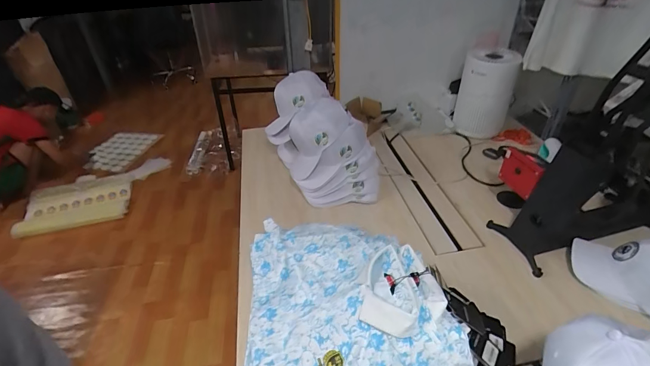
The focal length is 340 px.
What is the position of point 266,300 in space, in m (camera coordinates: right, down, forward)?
(-0.124, 0.249, 0.732)

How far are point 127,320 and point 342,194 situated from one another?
1.26 metres

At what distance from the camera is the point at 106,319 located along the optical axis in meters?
1.59

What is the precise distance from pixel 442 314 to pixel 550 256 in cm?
47.4

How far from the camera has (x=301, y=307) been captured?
0.72m

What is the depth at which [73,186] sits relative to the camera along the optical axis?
87.30 inches

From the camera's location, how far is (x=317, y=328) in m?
0.64

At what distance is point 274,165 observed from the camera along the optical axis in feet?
3.78

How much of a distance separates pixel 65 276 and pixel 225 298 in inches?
32.30

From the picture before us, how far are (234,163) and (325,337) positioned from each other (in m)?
2.01

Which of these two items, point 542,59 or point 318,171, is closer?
point 318,171

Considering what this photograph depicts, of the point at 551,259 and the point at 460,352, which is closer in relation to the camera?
the point at 460,352

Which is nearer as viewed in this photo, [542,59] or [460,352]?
[460,352]

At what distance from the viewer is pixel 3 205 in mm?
2049

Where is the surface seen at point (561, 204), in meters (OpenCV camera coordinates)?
(0.580, 0.052, 0.844)

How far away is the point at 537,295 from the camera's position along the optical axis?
0.83 m

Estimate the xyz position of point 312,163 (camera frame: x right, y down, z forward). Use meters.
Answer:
(-0.035, -0.057, 0.986)

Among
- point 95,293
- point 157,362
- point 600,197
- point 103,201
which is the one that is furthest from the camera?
point 103,201

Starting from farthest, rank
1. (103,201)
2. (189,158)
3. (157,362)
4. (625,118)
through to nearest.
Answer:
(189,158) → (103,201) → (157,362) → (625,118)

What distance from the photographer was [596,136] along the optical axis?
752 millimetres

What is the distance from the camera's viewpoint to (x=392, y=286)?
2.054 ft

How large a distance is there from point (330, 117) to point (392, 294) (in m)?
0.48

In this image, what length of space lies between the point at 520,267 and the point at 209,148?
7.456 feet
